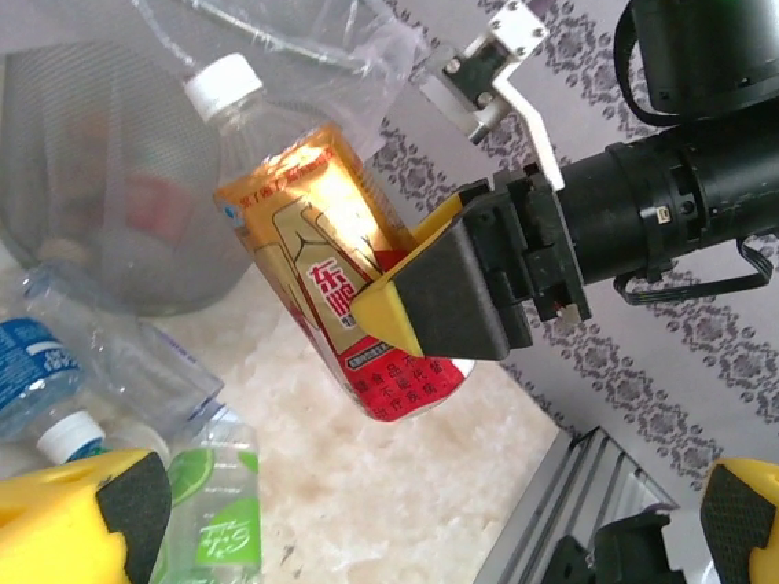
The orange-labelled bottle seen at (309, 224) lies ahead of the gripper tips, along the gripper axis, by 147 millimetres.
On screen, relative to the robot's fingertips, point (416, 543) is lower.
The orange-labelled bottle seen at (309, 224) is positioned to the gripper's left.
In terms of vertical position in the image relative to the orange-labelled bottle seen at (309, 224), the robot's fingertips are further down.
